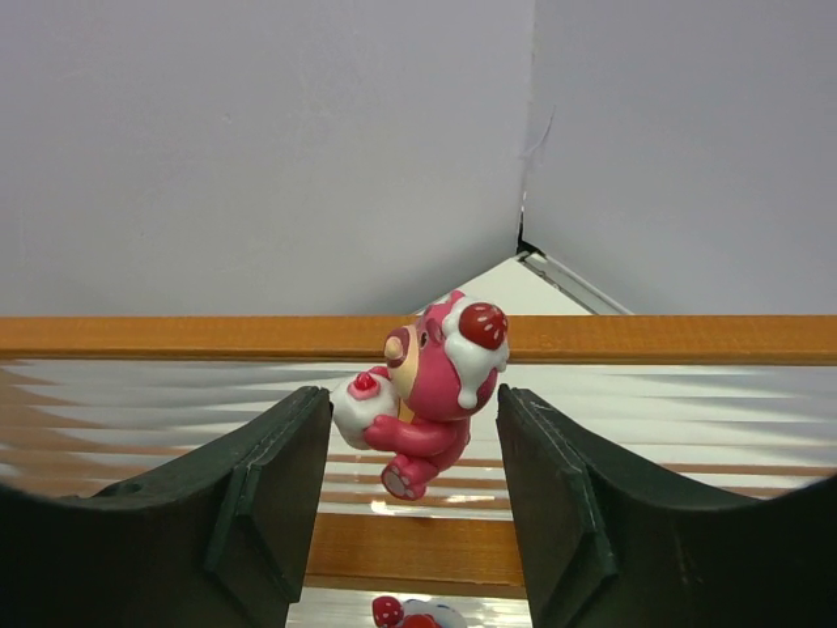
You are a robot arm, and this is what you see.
How much space is there between your fingertips and the pink bear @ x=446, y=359? I need it in metres. Answer in a sentence.
The separation between the fingertips and the pink bear measures 0.017 m.
